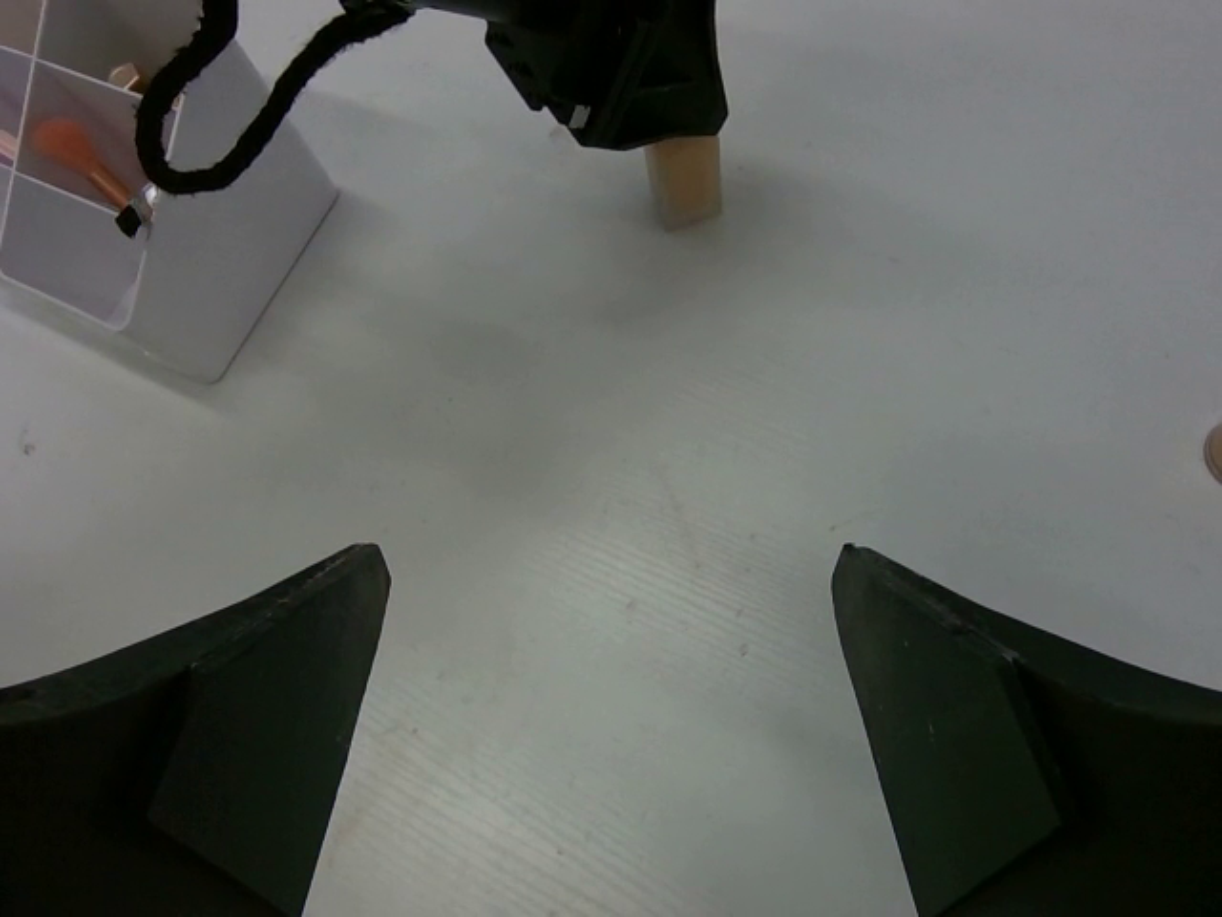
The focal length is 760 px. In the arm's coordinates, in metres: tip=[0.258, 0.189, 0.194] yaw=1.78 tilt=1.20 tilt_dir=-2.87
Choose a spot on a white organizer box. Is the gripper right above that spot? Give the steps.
White organizer box: pixel (184, 287)
Where the gripper would land: (682, 649)
Error right in the image ≈ -0.234 m
Error up in the image ≈ 0.171 m
Image right, in the arm's axes = (cos(yaw), sin(yaw)) = (cos(1.78), sin(1.78)) = (-0.208, 0.978)
Image up, in the arm's axes = (-sin(yaw), cos(yaw)) = (-0.978, -0.208)
Move = error right × image right + error up × image up = -0.234 × (-0.208, 0.978) + 0.171 × (-0.978, -0.208) = (-0.119, -0.264) m
Goal = tip + move = (0.258, 0.189) + (-0.119, -0.264) = (0.139, -0.075) m
Distance to move = √((-0.119)² + (-0.264)²) = 0.290 m
Lined up (within 0.02 m)? 0.290 ≥ 0.02, so no
